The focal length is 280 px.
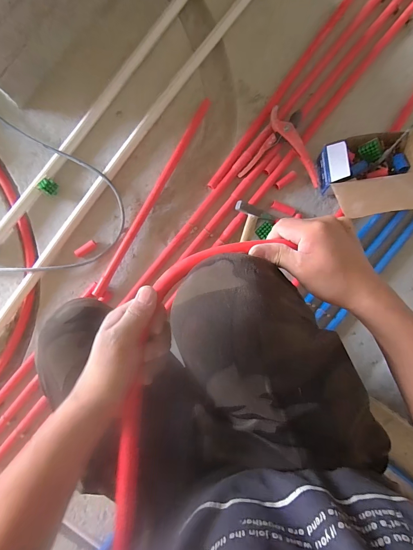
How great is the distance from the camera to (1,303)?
0.665 metres

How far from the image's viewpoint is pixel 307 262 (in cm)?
28.7

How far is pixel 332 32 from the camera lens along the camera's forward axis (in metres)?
0.697

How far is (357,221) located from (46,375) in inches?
29.48

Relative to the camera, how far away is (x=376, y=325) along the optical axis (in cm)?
29.1

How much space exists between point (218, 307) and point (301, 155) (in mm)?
568

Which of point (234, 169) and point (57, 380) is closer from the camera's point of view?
point (57, 380)

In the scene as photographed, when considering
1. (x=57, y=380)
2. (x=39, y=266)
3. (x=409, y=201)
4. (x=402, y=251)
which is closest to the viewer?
(x=57, y=380)

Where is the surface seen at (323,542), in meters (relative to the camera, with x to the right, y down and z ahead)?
(0.092, 0.211, 0.220)

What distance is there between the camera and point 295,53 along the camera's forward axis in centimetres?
69.7

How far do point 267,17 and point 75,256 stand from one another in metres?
0.762

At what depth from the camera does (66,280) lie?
0.680m

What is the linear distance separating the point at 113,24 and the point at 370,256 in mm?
865

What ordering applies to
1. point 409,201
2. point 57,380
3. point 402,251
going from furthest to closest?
point 402,251 → point 409,201 → point 57,380

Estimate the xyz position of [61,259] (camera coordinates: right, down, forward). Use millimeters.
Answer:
(-348, -38, 669)

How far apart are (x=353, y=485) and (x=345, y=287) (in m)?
0.198

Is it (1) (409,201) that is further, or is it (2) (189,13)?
(2) (189,13)

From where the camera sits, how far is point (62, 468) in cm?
27.6

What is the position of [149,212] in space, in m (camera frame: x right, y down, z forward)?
(-0.139, -0.152, 0.678)

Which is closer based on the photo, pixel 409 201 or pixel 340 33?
pixel 409 201

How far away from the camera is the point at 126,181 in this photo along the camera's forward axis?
67.3 cm

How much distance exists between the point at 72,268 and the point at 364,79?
87.5cm

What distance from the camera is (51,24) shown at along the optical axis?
58.6 centimetres
